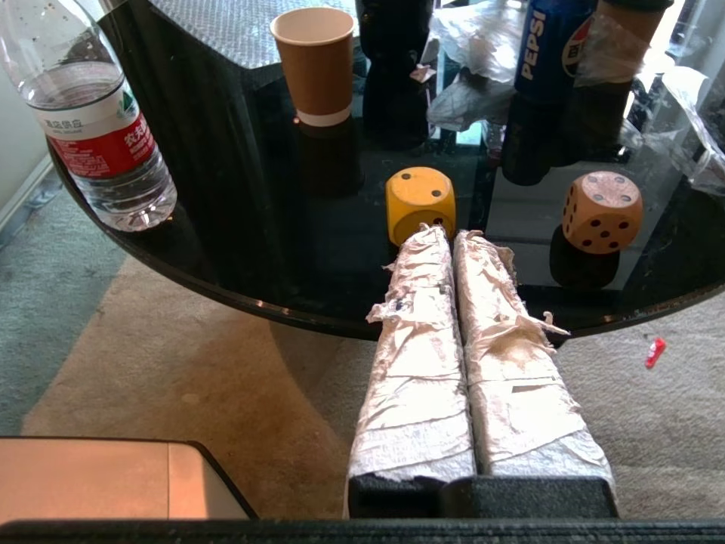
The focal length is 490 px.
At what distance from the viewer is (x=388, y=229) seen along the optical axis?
0.41 meters

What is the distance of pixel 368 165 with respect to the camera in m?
0.47

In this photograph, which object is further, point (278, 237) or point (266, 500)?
point (266, 500)

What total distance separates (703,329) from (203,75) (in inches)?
34.66

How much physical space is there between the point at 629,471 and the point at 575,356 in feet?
0.64

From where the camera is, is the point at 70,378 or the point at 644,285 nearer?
the point at 644,285

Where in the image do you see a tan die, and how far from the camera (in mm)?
[601,211], 349 mm

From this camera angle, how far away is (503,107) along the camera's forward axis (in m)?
0.53

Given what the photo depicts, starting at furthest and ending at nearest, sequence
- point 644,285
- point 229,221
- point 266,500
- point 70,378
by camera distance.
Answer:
point 70,378 → point 266,500 → point 229,221 → point 644,285

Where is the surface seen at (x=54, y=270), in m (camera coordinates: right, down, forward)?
(-0.595, -0.002, 0.998)

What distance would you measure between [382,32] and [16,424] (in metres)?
0.79

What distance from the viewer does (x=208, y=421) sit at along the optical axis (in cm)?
77.1

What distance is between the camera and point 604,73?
52.6 centimetres

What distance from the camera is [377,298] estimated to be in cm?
36.8

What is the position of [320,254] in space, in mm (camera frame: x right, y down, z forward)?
(-33, -14, 401)

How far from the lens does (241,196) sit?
45.2 cm

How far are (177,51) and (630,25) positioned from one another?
53.6cm

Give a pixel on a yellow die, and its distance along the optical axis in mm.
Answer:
(420,202), 359 mm

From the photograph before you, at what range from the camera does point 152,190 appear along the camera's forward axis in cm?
41.0
